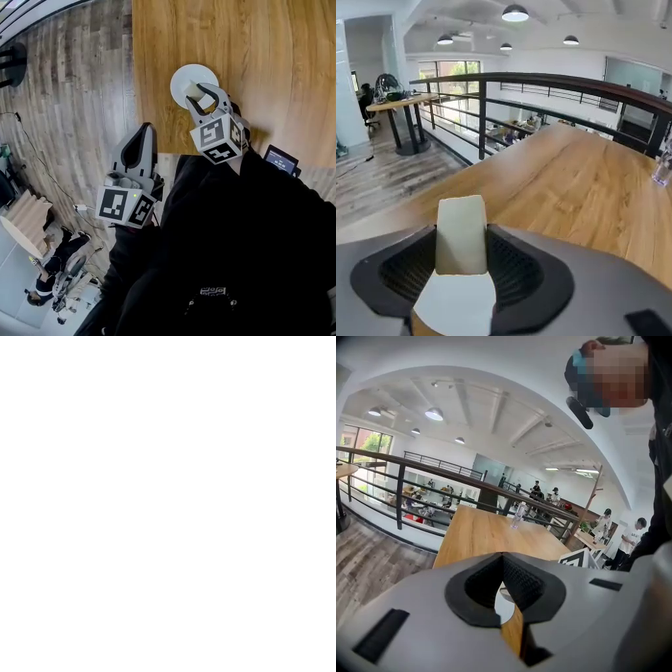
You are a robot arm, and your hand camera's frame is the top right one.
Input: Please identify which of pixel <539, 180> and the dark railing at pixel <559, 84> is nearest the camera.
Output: Pixel <539, 180> is closer to the camera.
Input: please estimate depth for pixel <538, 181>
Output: Estimated at 33.7cm.
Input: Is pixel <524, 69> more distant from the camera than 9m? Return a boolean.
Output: false
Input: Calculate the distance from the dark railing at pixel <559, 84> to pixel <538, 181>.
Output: About 62.6cm apart.
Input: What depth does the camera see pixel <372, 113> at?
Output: Around 215.5cm.
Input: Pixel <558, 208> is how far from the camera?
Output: About 28.0cm from the camera.
